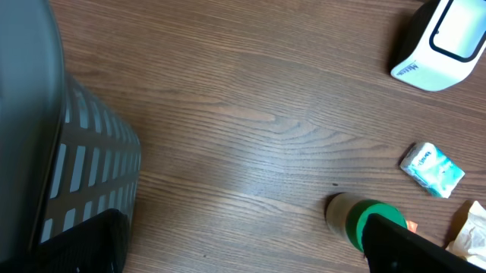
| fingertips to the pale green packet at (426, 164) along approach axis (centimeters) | 24 |
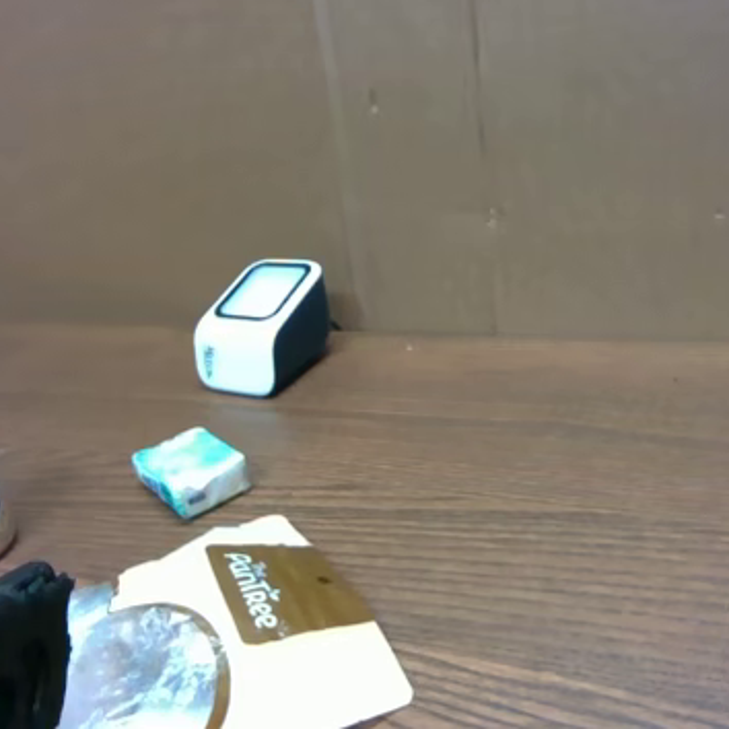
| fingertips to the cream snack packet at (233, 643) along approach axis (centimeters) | 14 |
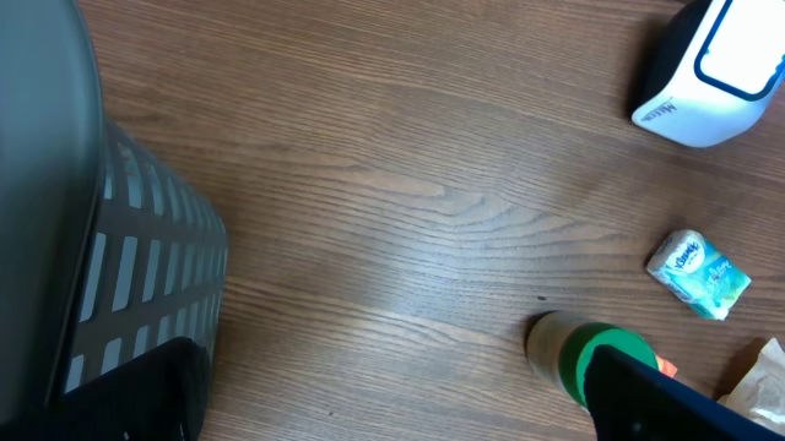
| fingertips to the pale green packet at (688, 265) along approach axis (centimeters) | 24 |
